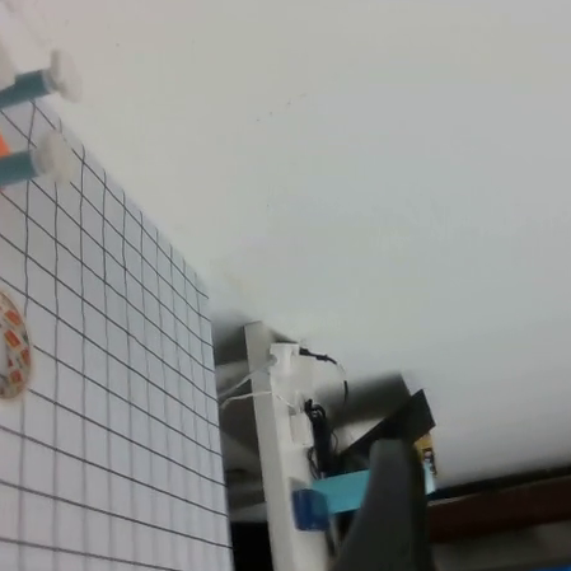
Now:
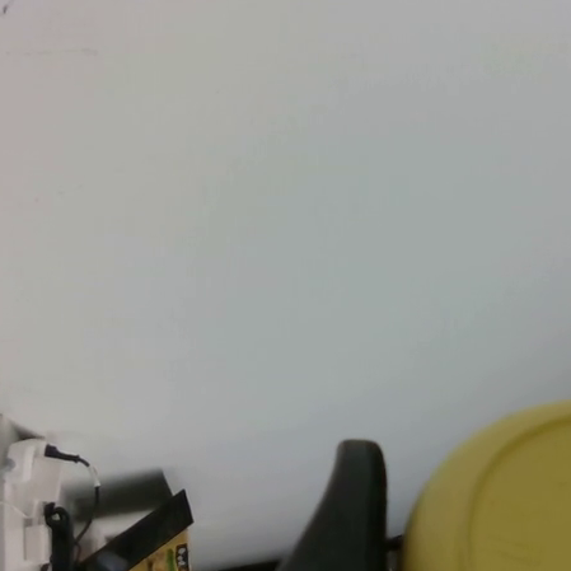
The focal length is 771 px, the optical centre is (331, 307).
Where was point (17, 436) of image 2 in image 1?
[275, 339]
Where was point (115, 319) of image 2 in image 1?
[343, 222]
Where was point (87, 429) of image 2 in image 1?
[331, 330]
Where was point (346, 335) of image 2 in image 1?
[559, 218]
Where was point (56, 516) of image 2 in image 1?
[315, 413]
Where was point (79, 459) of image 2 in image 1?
[327, 358]
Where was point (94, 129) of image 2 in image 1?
[309, 43]
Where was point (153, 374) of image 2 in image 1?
[381, 273]
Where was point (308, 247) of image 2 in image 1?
[509, 129]
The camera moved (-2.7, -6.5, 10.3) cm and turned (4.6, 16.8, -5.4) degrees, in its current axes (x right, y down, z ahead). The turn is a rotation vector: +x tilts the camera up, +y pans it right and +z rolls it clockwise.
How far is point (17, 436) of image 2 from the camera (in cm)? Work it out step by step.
Same point in image 1: (275, 339)
Lens distortion: small
Without the rotation = (275, 339) rotated by (-4.6, -16.8, 5.4) degrees = (29, 389)
Disparity in y = 389 - 436 = -47 px
Pixels from centre = 389 - 307 = 82 px
Depth = (focal length * move down - pixels from centre * move ahead) / disparity = (771 * (-6.5) - 82 * 10.3) / (-47) = (-5011.5 - 844.6) / (-47) = -5856.1 / (-47) = 124.6 cm
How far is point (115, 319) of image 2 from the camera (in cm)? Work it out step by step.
Same point in image 1: (343, 222)
Lens distortion: small
Without the rotation = (343, 222) rotated by (-4.6, -16.8, 5.4) degrees = (117, 273)
Disparity in y = 273 - 319 = -46 px
Pixels from centre = 273 - 307 = -34 px
Depth = (focal length * move down - pixels from centre * move ahead) / disparity = (771 * (-6.5) - (-34) * 10.3) / (-46) = (-5011.5 - (-350.2)) / (-46) = -4661.3 / (-46) = 101.3 cm
